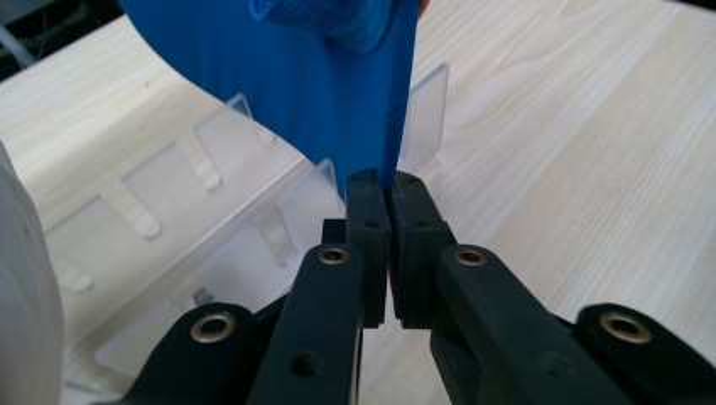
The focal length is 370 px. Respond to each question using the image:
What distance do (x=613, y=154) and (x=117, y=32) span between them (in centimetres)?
43.6

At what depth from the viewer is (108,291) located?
0.194 m

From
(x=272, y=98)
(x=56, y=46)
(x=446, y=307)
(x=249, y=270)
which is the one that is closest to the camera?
(x=446, y=307)

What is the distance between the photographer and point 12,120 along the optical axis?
0.300m

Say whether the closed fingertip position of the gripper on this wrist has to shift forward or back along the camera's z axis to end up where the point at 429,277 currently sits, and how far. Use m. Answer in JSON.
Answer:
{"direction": "back", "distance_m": 0.027}

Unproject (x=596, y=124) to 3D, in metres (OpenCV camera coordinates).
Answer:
(0.152, -0.050, 0.231)

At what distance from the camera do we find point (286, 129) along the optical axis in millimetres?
188

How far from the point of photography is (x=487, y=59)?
275 mm

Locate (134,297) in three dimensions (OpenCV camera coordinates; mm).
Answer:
(-122, 52, 198)

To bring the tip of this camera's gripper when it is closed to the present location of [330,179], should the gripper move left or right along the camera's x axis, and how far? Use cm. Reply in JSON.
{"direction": "left", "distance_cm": 2.2}

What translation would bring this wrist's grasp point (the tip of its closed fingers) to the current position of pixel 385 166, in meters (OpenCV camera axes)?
(-0.001, -0.013, 0.003)

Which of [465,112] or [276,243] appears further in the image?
[465,112]

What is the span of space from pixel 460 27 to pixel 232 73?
0.665ft

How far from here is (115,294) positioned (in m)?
0.195

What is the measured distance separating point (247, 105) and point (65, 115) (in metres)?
0.208

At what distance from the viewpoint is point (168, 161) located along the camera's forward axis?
0.168 meters

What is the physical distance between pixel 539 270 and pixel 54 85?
40.9 centimetres

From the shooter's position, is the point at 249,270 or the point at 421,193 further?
the point at 249,270

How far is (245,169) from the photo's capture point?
0.216 metres

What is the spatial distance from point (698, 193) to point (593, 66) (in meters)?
0.112

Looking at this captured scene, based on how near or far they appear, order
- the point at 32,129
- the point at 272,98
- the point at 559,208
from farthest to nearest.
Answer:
the point at 32,129 → the point at 559,208 → the point at 272,98

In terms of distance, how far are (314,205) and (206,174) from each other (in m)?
0.074

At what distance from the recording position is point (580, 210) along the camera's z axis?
0.201 metres

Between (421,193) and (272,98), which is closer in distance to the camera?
(421,193)

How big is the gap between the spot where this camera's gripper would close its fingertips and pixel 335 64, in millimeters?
56

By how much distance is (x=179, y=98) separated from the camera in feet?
0.956

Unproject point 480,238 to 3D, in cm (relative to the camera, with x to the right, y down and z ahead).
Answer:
(6.6, 1.9, 19.8)
